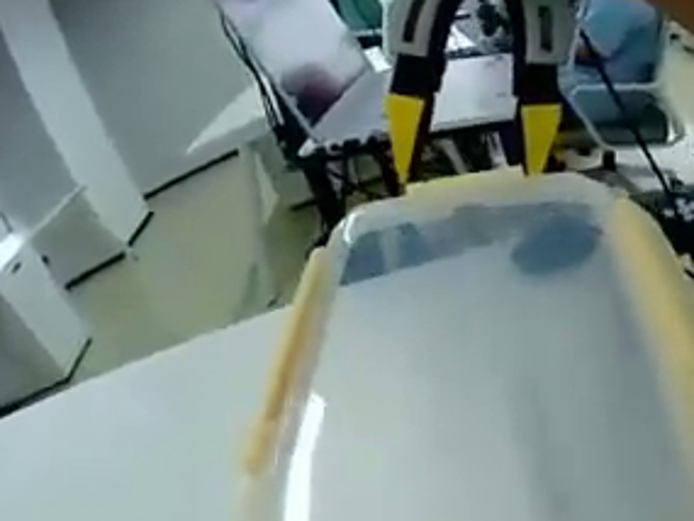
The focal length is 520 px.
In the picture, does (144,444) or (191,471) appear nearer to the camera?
(191,471)

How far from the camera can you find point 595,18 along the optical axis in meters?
1.445

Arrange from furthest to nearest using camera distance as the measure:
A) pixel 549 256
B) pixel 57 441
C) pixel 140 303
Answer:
pixel 140 303
pixel 57 441
pixel 549 256

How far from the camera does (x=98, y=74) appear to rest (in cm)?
404.6

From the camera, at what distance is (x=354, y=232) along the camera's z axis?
26.2 cm

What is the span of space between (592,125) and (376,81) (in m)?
1.060

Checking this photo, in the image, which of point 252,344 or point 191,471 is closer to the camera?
point 191,471

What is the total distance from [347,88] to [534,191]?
1.803ft

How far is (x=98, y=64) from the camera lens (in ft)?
13.149

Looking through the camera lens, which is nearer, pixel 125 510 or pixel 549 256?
pixel 549 256

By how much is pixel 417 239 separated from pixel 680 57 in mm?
4413

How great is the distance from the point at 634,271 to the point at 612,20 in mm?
1638

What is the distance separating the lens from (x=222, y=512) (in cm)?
41.3

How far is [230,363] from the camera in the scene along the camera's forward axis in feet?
1.961

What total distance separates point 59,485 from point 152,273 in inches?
108.84

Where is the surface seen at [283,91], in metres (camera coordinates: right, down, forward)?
(-0.084, -0.207, 0.607)

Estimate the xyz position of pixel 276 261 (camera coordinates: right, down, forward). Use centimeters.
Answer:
(-34.8, -0.2, 252.6)

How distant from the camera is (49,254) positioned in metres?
3.704

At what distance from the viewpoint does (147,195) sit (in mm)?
4756

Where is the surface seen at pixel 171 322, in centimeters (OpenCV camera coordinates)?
(-89.3, 27.2, 248.3)

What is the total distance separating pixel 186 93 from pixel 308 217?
2242mm

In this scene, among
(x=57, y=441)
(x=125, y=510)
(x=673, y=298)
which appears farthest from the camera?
(x=57, y=441)

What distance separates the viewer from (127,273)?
3439 mm
